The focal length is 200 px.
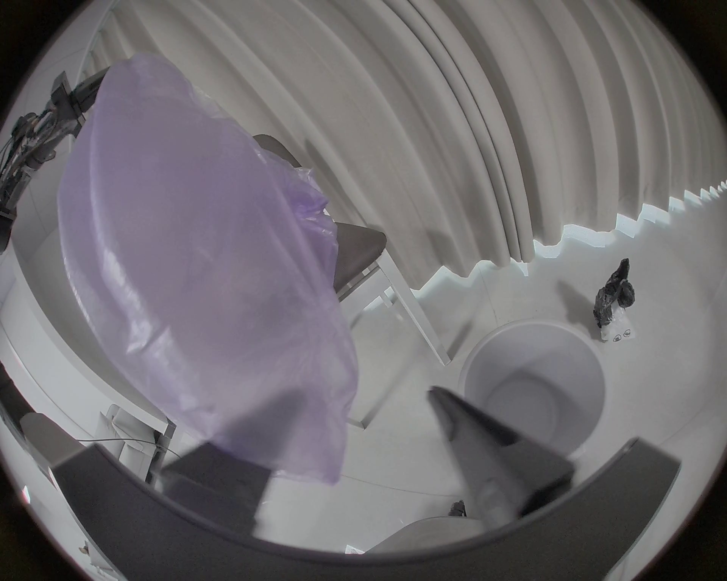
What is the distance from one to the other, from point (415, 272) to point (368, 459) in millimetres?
663

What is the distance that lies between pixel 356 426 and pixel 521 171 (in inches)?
34.41

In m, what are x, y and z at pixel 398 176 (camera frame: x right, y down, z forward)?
(0.117, -0.375, 0.583)

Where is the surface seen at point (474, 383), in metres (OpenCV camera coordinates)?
(0.196, 0.163, 0.297)

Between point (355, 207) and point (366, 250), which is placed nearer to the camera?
point (366, 250)

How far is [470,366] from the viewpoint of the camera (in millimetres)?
275

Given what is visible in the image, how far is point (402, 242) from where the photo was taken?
69.2 centimetres

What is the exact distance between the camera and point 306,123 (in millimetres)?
437

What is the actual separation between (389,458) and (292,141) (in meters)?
1.029

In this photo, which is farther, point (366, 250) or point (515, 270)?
point (515, 270)

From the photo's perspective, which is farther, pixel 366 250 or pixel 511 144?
pixel 511 144

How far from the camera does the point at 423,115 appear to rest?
420 mm

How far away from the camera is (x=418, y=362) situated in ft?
1.949

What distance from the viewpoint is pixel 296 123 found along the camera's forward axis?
19.40 inches

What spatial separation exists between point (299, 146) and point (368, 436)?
971mm

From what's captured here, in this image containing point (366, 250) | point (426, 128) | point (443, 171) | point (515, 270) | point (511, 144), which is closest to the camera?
point (366, 250)

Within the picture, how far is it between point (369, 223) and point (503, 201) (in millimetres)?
435

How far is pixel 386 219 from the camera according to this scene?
630 millimetres

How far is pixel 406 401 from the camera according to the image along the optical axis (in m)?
0.521

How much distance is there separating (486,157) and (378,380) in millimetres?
745

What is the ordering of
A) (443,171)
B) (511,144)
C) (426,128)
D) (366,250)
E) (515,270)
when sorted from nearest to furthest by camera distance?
(366,250), (511,144), (426,128), (443,171), (515,270)

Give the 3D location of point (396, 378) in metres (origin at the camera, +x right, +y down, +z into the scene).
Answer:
(0.107, 0.281, 0.598)

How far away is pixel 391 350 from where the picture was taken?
68.7 cm
